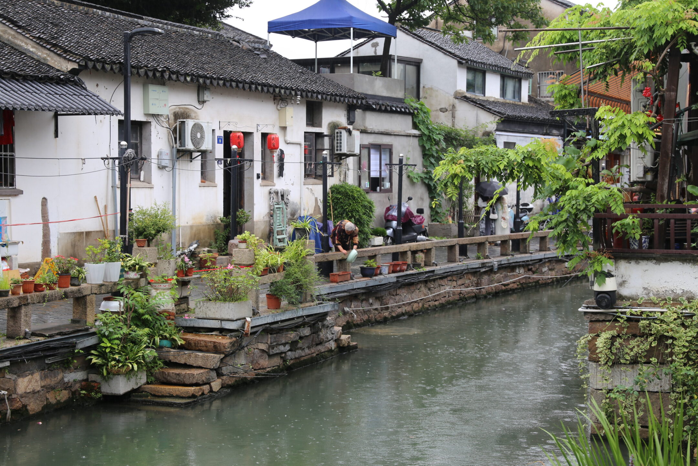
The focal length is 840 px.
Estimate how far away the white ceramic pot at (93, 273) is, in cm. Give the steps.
Endpoints: (94, 263), (94, 284)
Actual size ≈ 27.9 cm
Apparent size = 284 - 263 = 21 px
Distance = focal length × actual size / apparent size = 840 × 27.9 / 21 = 1116.0 cm
